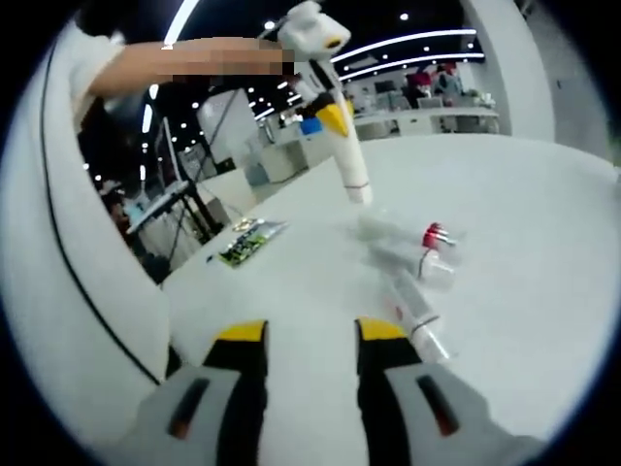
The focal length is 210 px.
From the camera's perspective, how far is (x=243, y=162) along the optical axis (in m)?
4.135

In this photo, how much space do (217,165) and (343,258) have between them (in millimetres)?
4984

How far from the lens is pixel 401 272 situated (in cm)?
19.6

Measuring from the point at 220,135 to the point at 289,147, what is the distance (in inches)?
65.47

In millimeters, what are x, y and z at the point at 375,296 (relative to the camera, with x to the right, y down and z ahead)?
(72, 74, 214)

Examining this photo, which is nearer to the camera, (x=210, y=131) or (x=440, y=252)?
(x=440, y=252)

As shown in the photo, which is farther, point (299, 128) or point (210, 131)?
point (210, 131)

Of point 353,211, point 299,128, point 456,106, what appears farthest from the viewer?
point 299,128

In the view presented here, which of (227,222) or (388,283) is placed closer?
(388,283)

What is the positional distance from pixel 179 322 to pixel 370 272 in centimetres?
33.1

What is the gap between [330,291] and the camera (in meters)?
0.246

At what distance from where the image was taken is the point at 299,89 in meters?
0.218

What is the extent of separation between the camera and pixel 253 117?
4.102m

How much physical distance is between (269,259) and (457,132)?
3.182 metres

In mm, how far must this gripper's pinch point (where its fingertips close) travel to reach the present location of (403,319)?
80

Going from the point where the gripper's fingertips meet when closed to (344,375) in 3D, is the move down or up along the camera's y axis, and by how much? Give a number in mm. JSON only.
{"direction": "down", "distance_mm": 75}

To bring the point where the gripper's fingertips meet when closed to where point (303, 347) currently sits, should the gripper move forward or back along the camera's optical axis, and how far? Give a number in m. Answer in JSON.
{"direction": "forward", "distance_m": 0.062}

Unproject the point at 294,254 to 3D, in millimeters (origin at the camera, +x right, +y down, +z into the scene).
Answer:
(-30, 41, 345)

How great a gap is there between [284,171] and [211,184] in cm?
192.6

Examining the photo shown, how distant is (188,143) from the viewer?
13.546ft

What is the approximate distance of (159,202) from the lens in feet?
1.692

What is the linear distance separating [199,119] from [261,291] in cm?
512.5

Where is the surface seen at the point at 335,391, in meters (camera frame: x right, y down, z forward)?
(0.021, 0.142, 0.137)

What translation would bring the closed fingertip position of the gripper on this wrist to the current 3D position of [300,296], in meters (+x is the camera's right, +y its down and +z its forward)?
(-0.026, 0.030, 0.129)

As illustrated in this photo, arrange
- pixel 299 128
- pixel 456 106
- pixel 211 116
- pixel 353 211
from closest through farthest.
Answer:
pixel 353 211 → pixel 456 106 → pixel 299 128 → pixel 211 116

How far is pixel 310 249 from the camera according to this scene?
338 millimetres
